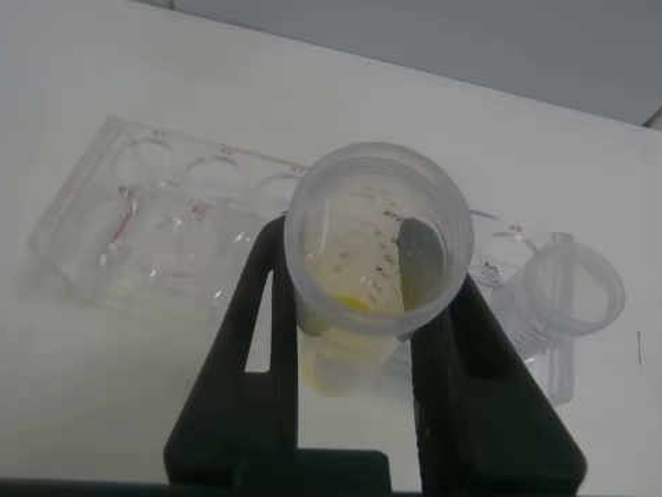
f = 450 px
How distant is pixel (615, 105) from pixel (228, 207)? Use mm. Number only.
306
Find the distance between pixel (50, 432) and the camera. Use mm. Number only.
218
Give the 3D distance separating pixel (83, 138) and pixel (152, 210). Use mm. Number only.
83
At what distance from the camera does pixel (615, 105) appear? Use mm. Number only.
354
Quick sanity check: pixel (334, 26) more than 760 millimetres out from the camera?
no
